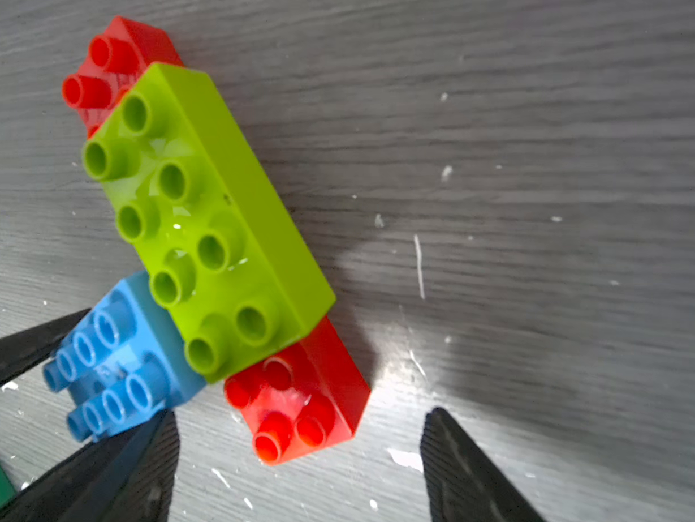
The blue brick near (121, 359), left or right of the fingertips, and how much? A rough figure will do. Tell me briefly.
0.05 meters left.

Operator check: the toy near (238, 282) left or right of TCP? Answer in a sentence.
I'd say left.

Vertically, in the gripper's view, how far is the toy near (238, 282) from the jaws' center line? A rough figure will do. Tell me briefly.
Should be 0.04 meters up.

Range to the blue brick near (121, 359)? A rough figure will do. Tell me briefly.
0.10 meters or so.

